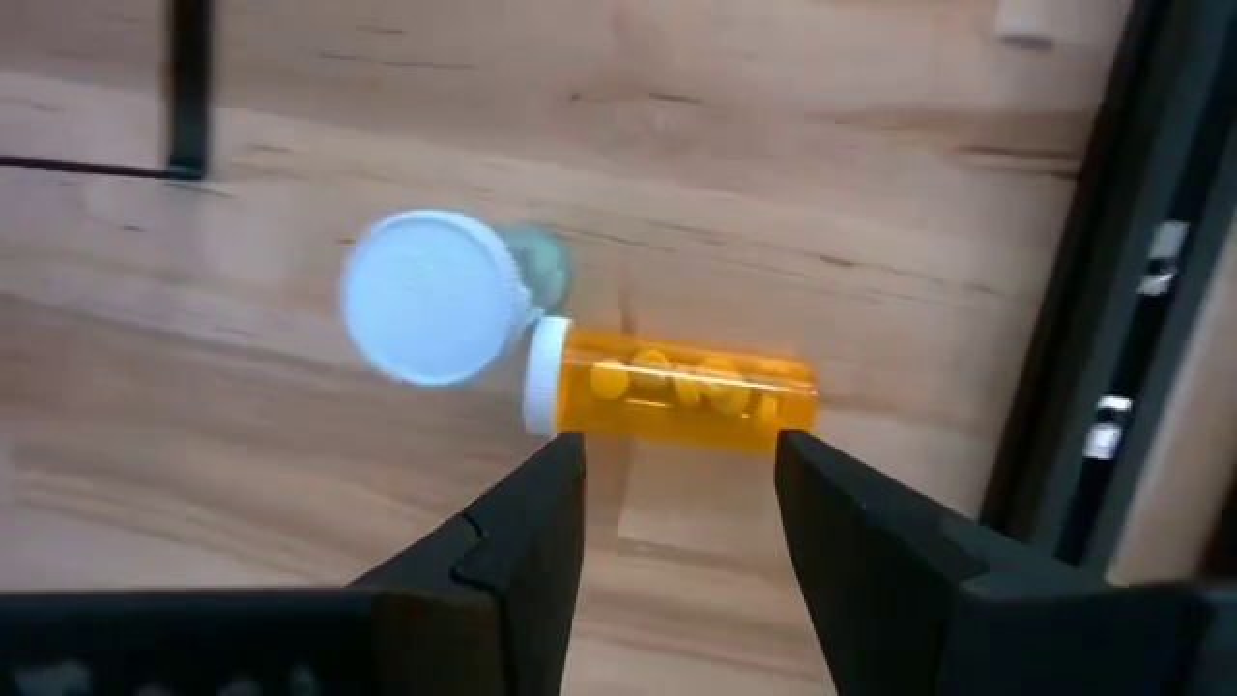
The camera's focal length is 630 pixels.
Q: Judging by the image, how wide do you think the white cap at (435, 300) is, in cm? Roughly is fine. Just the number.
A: 3
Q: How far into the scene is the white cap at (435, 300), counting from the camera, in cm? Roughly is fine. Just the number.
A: 9
